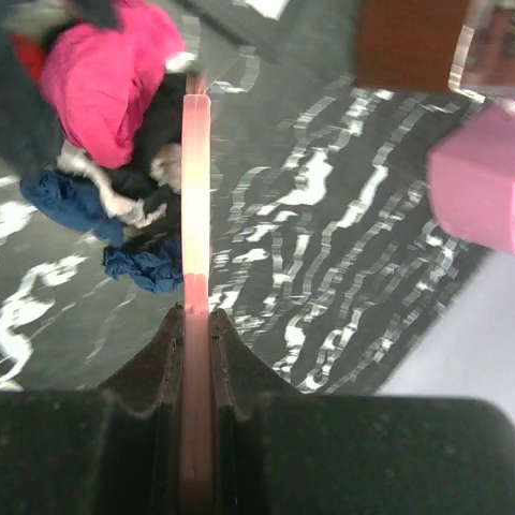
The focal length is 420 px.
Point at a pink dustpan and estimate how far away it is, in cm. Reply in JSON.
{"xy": [487, 168], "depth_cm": 28.5}
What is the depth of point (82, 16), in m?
0.180
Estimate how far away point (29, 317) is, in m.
0.254
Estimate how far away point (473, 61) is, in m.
0.201
